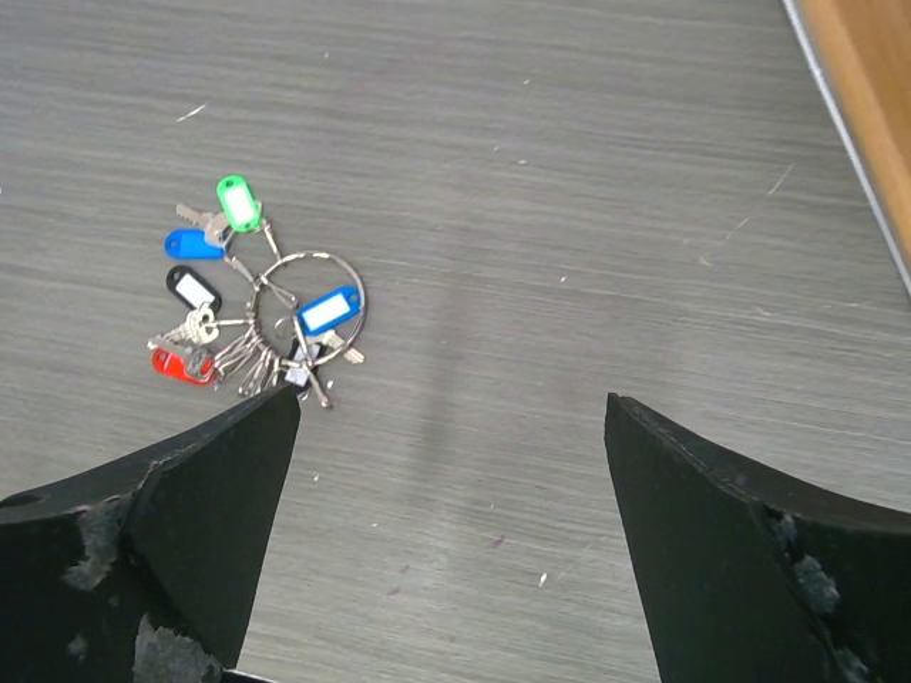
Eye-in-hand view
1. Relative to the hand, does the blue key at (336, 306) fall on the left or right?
left
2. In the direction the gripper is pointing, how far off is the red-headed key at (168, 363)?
15.3 cm
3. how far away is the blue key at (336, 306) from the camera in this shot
38.2 cm
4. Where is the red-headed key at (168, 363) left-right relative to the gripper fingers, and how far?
19.9 cm to the left
